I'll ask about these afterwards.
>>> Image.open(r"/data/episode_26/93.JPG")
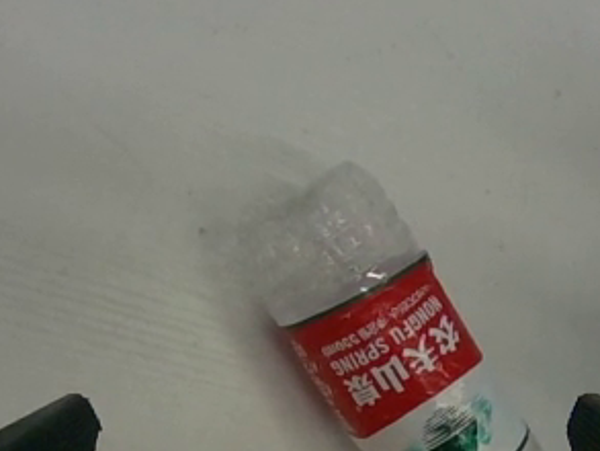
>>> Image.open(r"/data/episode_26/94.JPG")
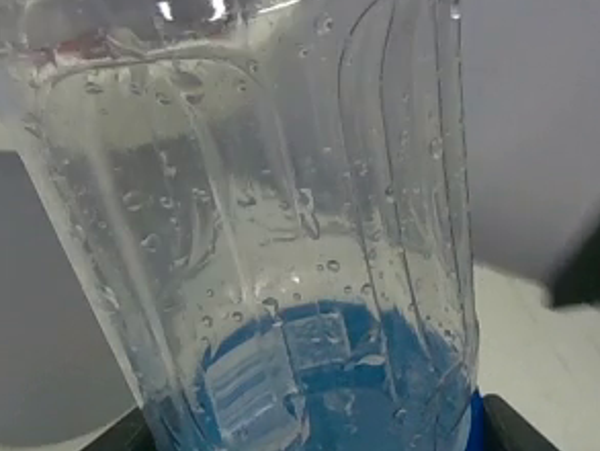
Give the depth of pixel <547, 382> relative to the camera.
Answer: approximately 0.617 meters
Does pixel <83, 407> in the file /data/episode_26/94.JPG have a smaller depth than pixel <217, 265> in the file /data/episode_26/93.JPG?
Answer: no
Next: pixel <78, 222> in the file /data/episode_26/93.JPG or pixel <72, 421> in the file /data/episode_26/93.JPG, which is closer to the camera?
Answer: pixel <72, 421> in the file /data/episode_26/93.JPG
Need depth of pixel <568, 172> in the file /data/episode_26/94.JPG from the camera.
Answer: approximately 0.675 meters
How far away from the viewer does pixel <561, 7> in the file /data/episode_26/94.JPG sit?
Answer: approximately 0.600 meters
